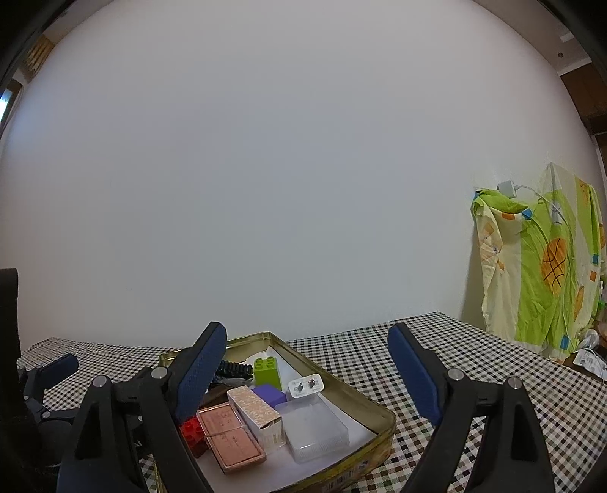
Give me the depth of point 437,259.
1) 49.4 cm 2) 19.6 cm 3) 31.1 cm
1) 49.4 cm

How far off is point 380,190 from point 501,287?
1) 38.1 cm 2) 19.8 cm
1) 38.1 cm

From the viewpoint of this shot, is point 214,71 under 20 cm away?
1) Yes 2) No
2) No

